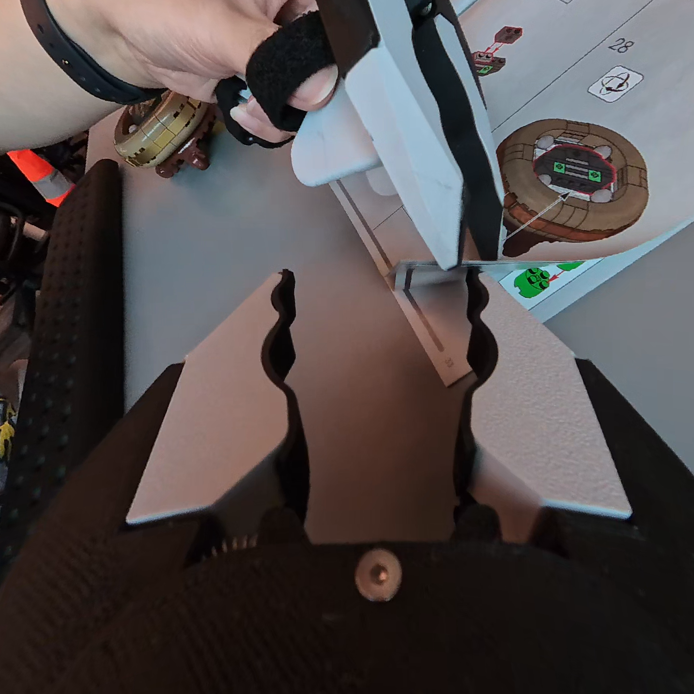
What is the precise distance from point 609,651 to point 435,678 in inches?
0.79

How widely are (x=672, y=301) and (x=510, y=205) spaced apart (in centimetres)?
7.3

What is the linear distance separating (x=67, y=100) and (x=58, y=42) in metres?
0.043

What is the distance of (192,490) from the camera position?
7.0 cm

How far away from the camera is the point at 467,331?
15.4 cm

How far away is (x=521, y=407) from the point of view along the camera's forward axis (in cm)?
7.7

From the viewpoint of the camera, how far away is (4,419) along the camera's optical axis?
345mm

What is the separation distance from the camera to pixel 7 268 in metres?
2.161

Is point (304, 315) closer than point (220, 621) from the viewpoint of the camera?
No

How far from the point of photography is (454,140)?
0.465 feet

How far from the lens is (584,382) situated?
0.265 ft

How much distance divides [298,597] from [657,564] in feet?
0.162

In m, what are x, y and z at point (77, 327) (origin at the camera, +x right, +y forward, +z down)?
(-0.202, 0.322, -0.020)

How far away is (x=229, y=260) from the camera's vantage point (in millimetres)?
273

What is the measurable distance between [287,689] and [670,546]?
54 mm

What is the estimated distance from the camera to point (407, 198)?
11.4 cm

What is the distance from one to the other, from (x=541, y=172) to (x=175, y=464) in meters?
0.168

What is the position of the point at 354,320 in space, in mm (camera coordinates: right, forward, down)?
(5, 191, -15)

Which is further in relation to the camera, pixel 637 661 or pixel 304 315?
pixel 304 315

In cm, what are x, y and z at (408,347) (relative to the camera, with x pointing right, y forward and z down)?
(2.8, 16.8, -0.1)
